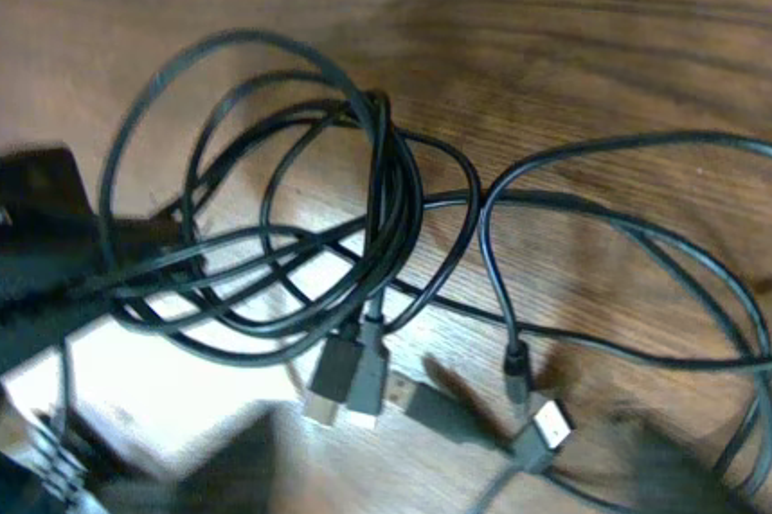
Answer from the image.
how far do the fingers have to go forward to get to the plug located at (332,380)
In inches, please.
2.3 inches or so.

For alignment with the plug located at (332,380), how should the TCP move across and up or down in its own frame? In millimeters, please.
It's 37 millimeters left and 38 millimeters down in the gripper's frame.

